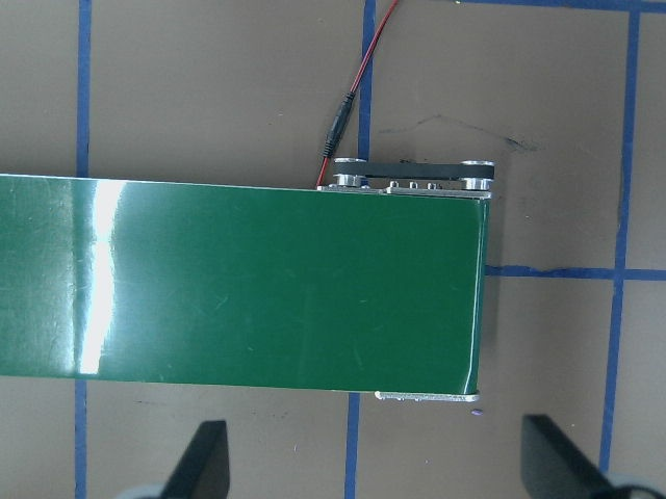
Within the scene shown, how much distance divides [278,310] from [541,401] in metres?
0.266

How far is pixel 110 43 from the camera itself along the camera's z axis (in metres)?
0.411

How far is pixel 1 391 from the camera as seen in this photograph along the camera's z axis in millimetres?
427

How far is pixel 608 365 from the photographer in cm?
44.7

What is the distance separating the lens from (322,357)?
1.211 ft

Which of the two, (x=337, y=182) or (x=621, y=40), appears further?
(x=621, y=40)

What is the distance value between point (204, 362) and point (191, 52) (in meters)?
0.261

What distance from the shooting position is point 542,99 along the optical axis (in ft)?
1.405

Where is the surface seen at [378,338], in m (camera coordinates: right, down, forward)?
(0.031, 0.069, 0.369)

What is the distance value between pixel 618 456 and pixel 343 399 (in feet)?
0.878

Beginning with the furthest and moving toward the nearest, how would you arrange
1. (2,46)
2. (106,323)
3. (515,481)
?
1. (515,481)
2. (2,46)
3. (106,323)

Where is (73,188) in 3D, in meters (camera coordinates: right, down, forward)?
(-0.195, -0.045, 0.356)

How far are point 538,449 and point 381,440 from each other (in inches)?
13.13

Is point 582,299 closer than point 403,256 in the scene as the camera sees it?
No

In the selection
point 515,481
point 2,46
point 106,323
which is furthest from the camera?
point 515,481

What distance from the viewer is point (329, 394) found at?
0.439 metres

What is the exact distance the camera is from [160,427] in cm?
43.5

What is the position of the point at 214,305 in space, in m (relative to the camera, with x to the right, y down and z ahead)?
(-0.093, 0.043, 0.365)

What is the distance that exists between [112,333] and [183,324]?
5.4 centimetres

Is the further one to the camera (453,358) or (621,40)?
(621,40)

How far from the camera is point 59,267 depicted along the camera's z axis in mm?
361

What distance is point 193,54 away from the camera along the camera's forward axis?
41.4cm

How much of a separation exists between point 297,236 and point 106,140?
0.197 metres
